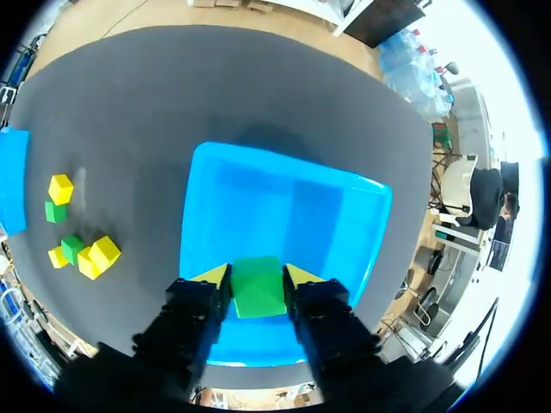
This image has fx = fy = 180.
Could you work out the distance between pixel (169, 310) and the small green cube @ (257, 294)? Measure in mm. about 59 mm
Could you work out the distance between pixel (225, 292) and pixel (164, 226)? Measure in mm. about 121 mm
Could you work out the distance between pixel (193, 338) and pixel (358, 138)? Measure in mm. about 250 mm
